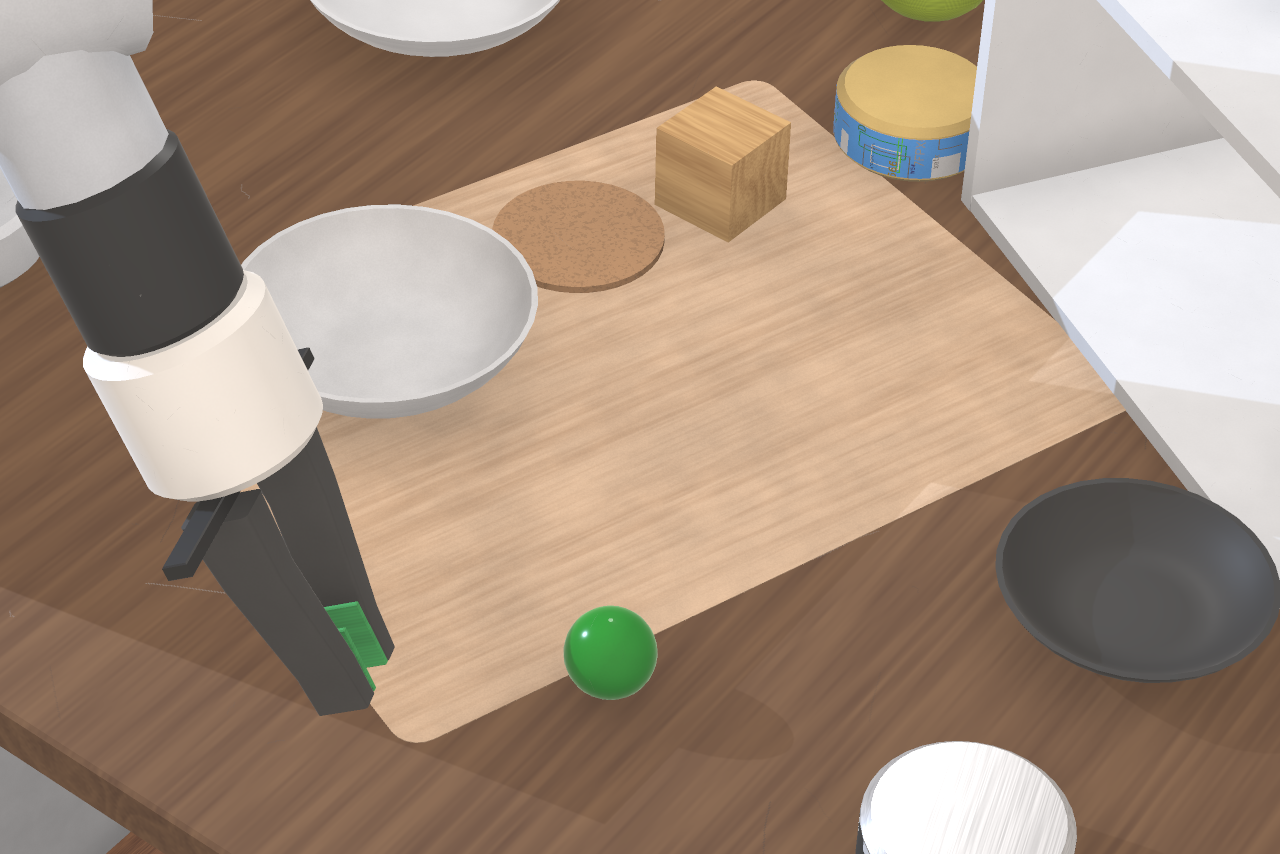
- Estimate the camera's range to the ball at column 610, row 652.
- Around 1.09 meters.
- i need the depth for point column 1120, row 142
- 1.39 meters from the camera.
- Q: distance between the cube at column 722, row 163 and the ball at column 610, row 652?
- 0.33 meters
- What's the distance from my viewpoint to the bowl at column 1138, row 580?
- Depth: 1.17 meters.
- What's the distance to the cube at column 722, row 163 from the camera position?
- Roughly 1.32 meters.
- Depth to the coaster at column 583, row 235, please.
- Estimated at 1.35 meters.
